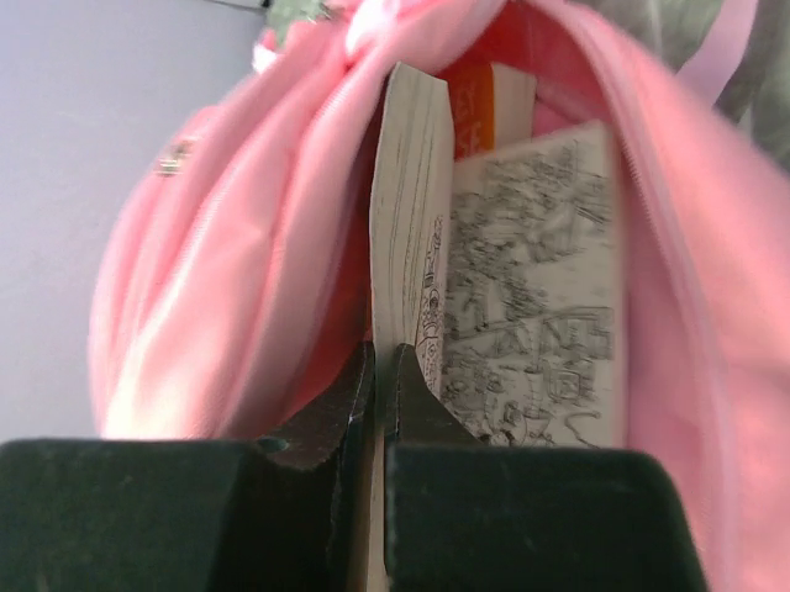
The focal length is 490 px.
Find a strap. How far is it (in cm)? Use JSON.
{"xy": [711, 67], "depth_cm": 19.8}
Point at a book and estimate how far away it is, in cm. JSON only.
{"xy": [491, 95], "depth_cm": 18.0}
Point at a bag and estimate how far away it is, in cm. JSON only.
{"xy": [231, 307], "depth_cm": 11.0}
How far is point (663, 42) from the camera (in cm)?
21.3
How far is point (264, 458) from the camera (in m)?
0.037
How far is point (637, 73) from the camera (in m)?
0.148
